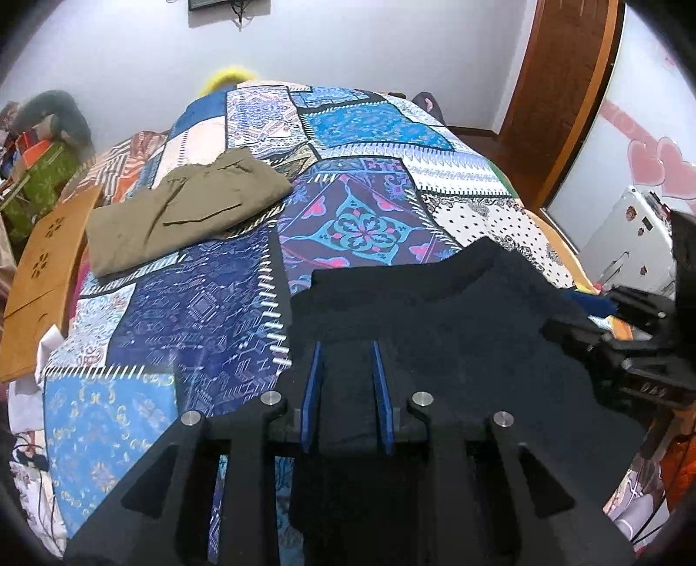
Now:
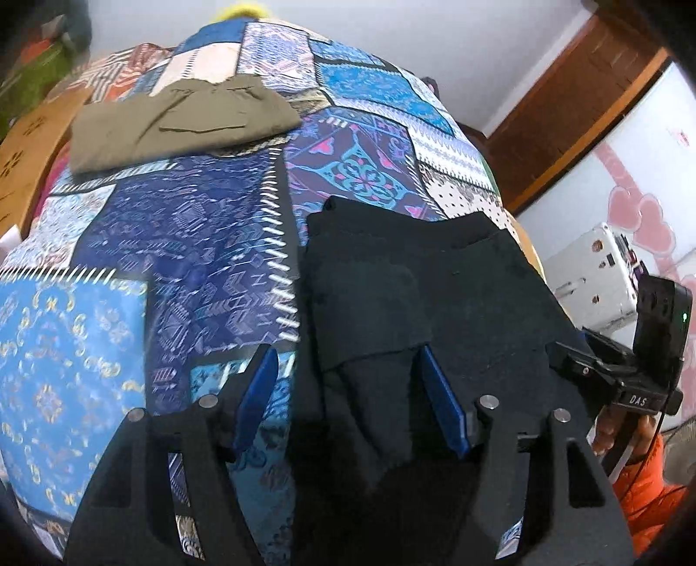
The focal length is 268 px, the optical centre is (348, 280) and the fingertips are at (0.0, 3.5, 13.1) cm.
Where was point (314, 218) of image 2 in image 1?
[302, 297]
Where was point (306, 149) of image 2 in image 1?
[298, 216]
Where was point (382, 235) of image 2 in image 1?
[369, 298]
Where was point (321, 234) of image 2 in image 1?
[309, 313]
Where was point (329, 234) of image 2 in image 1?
[313, 315]
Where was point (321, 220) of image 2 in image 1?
[309, 298]
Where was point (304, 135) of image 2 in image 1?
[294, 201]
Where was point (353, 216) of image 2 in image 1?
[339, 286]
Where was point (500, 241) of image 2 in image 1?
[507, 265]
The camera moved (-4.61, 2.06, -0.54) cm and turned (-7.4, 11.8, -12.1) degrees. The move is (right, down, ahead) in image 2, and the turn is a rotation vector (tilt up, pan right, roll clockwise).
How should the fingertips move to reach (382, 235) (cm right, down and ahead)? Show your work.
Match in image 1: (369, 298)
Lens distortion: small
Without the rotation = (369, 298) rotated by (7.4, -11.8, 12.1) degrees = (313, 262)
Disparity in x = 313 − 382 = -69 px
Pixels from centre = 313 − 348 = -35 px
Depth = (focal length × move right − pixels from centre × move ahead) / disparity = (268 × (-4.61) − (-35) × (-0.54)) / (-69) = (-1235.48 − 18.9) / (-69) = -1254.38 / (-69) = 18.2 cm
Right of the camera = (x − centre x) × depth / focal length = (382 − 348) × 18.2 / 268 = 2.3 cm
Down from the camera = (y − centre y) × depth / focal length = (235 − 280) × 18.2 / 268 = -3.1 cm
Offset = (right, down, depth) − fingertips = (2.3, -3.1, 18.2) − (0.0, 3.5, 13.1) = (2.3, -6.6, 5.1) cm
Between the fingers? no
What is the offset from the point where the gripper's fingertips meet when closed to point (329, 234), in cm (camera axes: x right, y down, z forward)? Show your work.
Match in image 1: (313, 315)
Lens distortion: small
Without the rotation = (313, 315) rotated by (7.4, -11.8, 12.1) degrees = (252, 267)
Disparity in x = 252 − 329 = -77 px
Pixels from centre = 252 − 348 = -96 px
Depth = (focal length × move right − pixels from centre × move ahead) / disparity = (268 × (-4.61) − (-96) × (-0.54)) / (-77) = (-1235.48 − 51.84) / (-77) = -1287.32 / (-77) = 16.7 cm
Right of the camera = (x − centre x) × depth / focal length = (329 − 348) × 16.7 / 268 = -1.2 cm
Down from the camera = (y − centre y) × depth / focal length = (234 − 280) × 16.7 / 268 = -2.9 cm
Offset = (right, down, depth) − fingertips = (-1.2, -2.9, 16.7) − (0.0, 3.5, 13.1) = (-1.2, -6.4, 3.6) cm
Between the fingers? no
